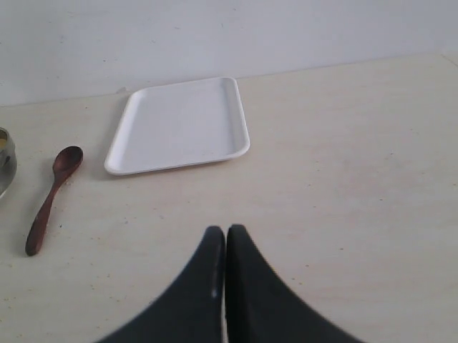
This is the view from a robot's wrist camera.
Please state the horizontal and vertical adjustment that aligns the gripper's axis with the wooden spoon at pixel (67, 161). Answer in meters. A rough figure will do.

Left 0.22 meters / down 0.11 meters

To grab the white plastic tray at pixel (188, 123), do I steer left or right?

Left

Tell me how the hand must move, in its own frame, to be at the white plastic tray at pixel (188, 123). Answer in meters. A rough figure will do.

Left 0.05 meters / down 0.07 meters / forward 0.43 meters

